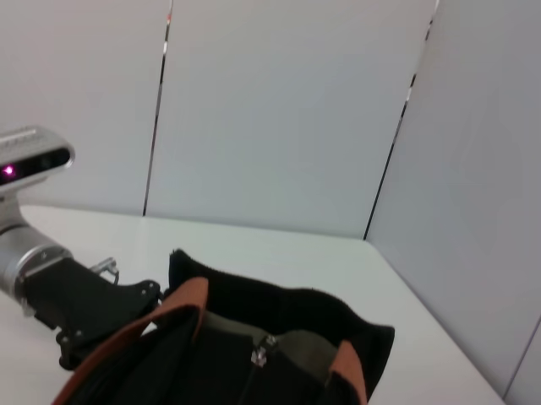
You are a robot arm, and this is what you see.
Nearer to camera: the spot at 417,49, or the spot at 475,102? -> The spot at 475,102.
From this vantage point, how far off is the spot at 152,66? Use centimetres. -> 75.3 cm.
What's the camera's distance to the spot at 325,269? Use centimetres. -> 80.0 cm.
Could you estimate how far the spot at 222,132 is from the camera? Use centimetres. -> 81.6 cm.
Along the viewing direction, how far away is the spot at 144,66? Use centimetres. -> 75.1 cm.
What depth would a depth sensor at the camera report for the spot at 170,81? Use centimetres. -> 76.7 cm.
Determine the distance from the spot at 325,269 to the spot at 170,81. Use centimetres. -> 37.2 cm.
